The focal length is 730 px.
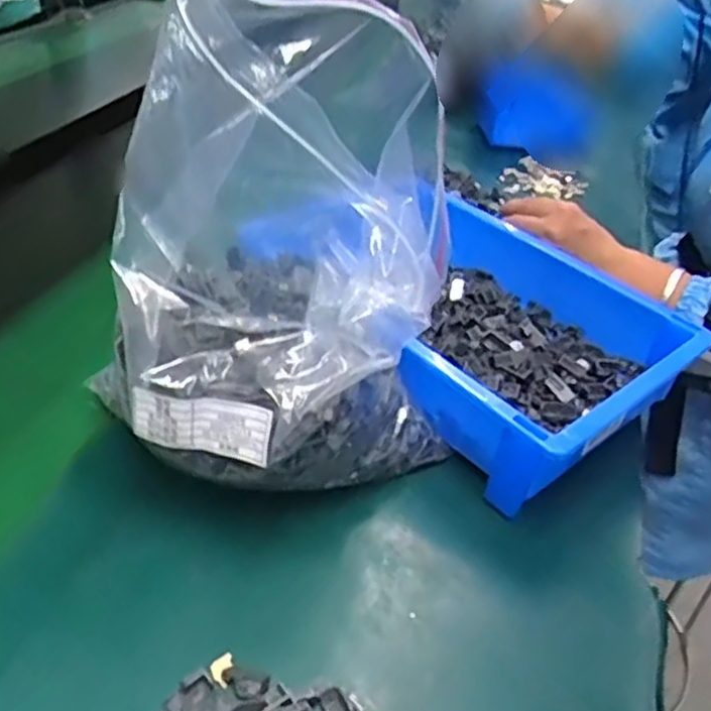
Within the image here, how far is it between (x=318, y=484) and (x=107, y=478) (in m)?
0.12

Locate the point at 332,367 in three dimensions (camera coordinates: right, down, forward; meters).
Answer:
(-0.013, 0.007, 0.396)

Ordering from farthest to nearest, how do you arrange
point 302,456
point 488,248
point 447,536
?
point 488,248 > point 447,536 > point 302,456

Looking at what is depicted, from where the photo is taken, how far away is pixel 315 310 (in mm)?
406

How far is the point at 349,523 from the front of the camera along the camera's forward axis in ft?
1.43

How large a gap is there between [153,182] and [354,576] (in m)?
0.23

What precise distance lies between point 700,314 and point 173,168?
1.555ft

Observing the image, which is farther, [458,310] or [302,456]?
[458,310]

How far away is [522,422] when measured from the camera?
1.388 feet

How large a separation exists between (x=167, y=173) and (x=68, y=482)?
0.18 metres

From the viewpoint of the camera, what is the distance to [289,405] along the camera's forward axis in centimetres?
35.8

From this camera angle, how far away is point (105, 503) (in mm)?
400

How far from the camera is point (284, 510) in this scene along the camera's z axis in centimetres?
43.2

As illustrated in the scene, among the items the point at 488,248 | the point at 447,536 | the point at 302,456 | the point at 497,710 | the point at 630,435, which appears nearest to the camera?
the point at 497,710

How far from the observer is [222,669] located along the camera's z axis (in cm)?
34.4

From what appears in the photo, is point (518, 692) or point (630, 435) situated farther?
point (630, 435)

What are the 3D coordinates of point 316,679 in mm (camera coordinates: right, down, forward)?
(-20, 160, 353)

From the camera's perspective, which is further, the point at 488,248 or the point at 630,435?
the point at 488,248

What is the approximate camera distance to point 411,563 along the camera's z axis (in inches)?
16.37

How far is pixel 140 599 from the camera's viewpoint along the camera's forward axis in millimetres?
376

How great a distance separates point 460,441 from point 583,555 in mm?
103

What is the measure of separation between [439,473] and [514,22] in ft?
2.81

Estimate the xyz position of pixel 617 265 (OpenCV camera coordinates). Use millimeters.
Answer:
(253, -86, 712)
